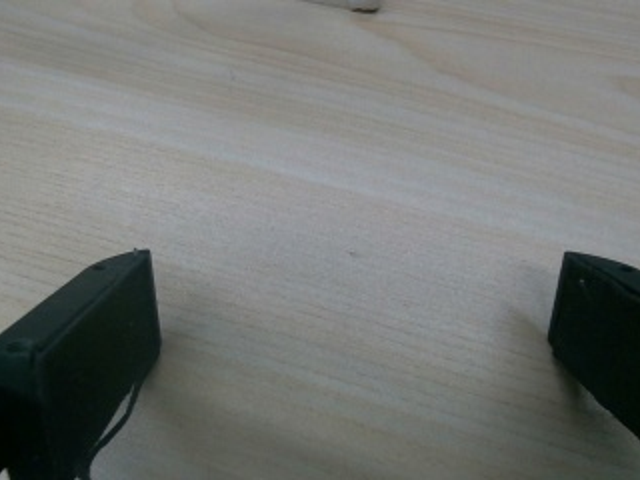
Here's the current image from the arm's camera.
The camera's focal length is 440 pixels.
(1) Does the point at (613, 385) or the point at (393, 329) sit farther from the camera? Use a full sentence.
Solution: Between the point at (613, 385) and the point at (393, 329), the greater distance from the camera belongs to the point at (393, 329).
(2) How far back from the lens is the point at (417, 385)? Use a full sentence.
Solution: Looking through the camera, the point at (417, 385) is about 95 mm away.
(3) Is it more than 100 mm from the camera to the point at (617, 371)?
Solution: No
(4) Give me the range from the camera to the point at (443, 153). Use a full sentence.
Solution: The distance between the lens and the point at (443, 153) is 124 mm.
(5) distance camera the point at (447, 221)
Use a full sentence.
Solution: The point at (447, 221) lies at roughly 114 mm from the camera.
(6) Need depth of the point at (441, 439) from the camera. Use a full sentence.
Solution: From the lens, the point at (441, 439) is about 90 mm away.
